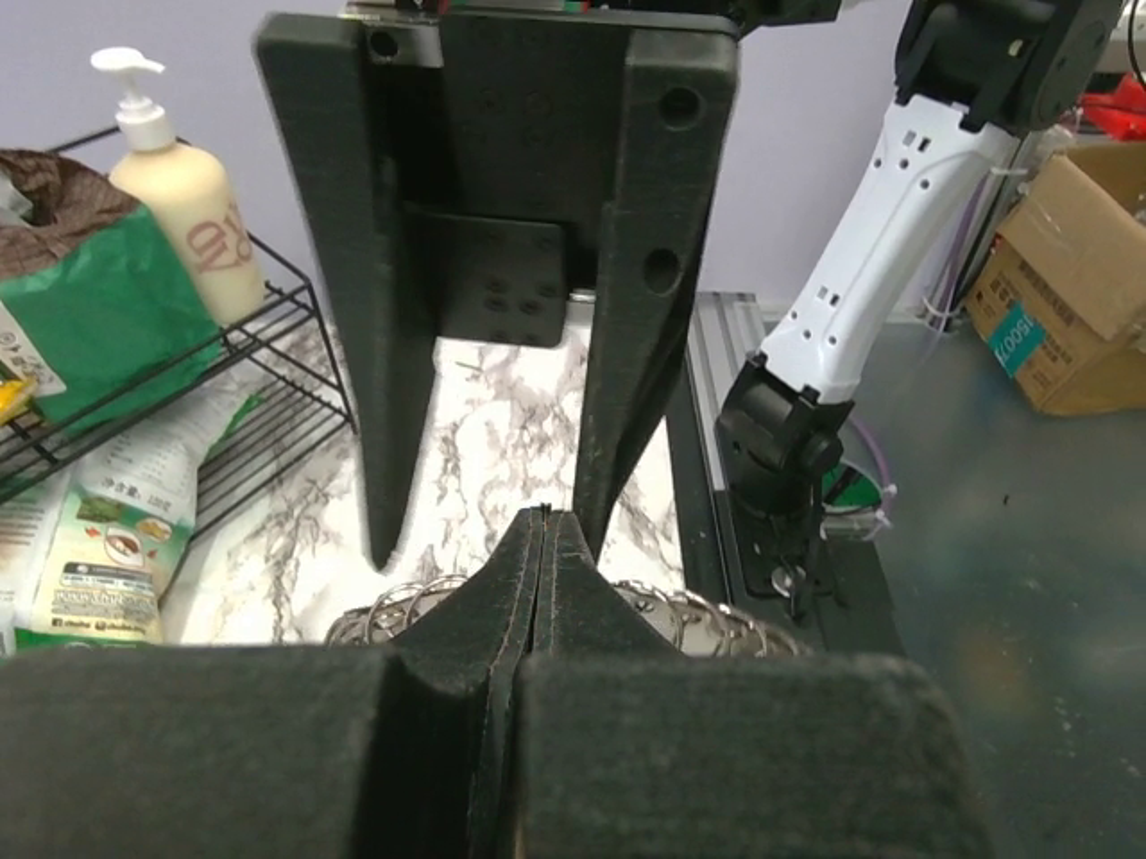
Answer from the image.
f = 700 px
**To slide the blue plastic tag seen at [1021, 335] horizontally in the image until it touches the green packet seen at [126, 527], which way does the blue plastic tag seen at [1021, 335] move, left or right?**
Left.

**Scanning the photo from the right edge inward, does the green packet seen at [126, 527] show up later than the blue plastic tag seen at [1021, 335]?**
Yes.

